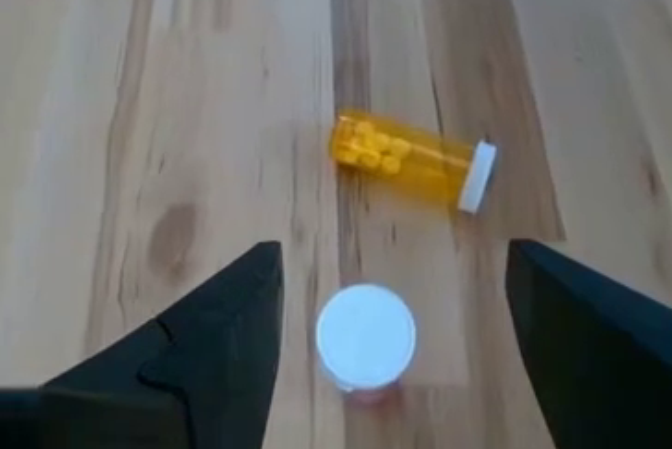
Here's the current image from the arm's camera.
Is the yellow bottle on the left or right of the gripper as seen in the photo? Reply in plain English. Answer: Right, as far as I can tell.
Quick check: fingertips to the white cap at (366, 333), along the approach axis, how far (mm)? Reply in plain English. Answer: About 35 millimetres, forward only.
how far should the hand go to the side and up or down to be in front of the white cap at (366, 333)
Answer in mm. Reply in plain English. Answer: It needs 6 millimetres to the left and 42 millimetres down.
